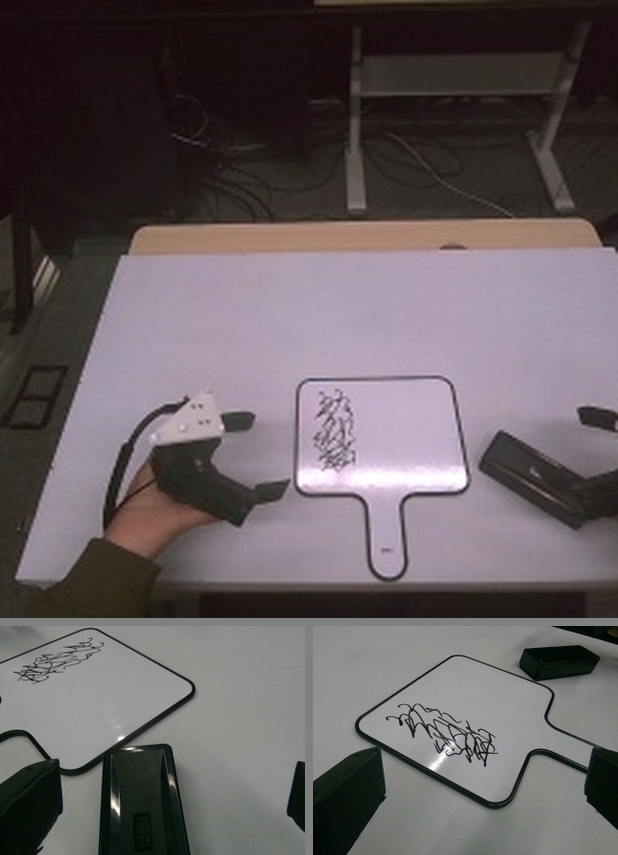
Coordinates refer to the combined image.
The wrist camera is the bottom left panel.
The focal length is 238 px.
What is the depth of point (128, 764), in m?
0.16
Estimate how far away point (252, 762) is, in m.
0.19
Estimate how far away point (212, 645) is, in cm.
30.2
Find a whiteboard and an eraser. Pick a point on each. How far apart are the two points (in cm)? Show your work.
Whiteboard: pixel (83, 695), depth ≈ 24.3 cm
Eraser: pixel (141, 809), depth ≈ 13.9 cm
Gap in the image plane ≈ 11.0 cm
Depth gap = 24.3 − 13.9 = 10.4 cm
Straight-line distance = √(gap in the image plane² + depth gap²) = √(11.0² + 10.4²) = 15.1 cm
